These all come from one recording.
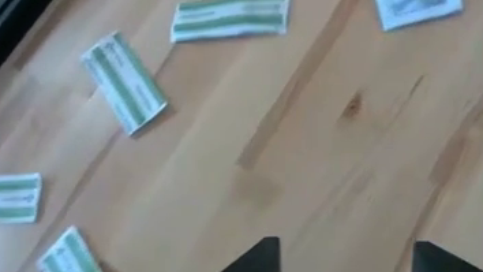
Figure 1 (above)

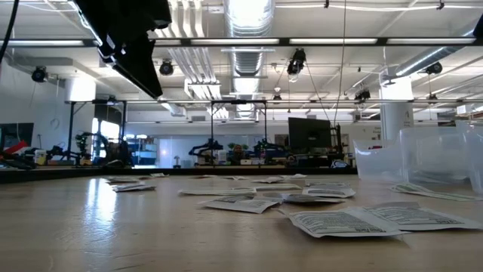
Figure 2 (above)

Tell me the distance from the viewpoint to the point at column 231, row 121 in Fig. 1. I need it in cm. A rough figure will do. 30
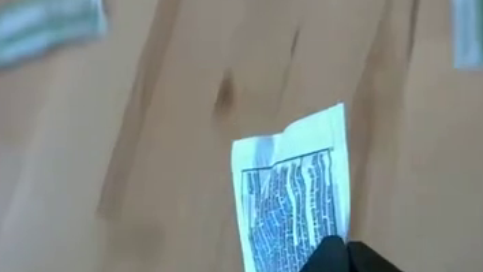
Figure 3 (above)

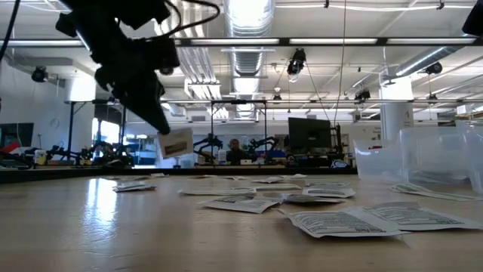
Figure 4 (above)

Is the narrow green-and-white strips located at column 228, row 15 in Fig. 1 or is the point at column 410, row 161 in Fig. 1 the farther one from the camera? narrow green-and-white strips located at column 228, row 15 in Fig. 1
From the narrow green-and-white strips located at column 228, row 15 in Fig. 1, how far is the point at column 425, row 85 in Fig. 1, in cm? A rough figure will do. 15
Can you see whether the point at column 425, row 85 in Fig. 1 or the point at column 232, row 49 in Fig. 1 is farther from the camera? point at column 232, row 49 in Fig. 1
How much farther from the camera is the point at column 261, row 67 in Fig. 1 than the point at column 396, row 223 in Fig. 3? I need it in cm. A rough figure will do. 13
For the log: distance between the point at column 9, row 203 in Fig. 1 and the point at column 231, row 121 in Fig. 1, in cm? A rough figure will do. 17
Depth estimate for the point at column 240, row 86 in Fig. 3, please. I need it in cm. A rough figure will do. 22
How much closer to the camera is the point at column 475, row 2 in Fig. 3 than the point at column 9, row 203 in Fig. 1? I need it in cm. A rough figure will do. 14
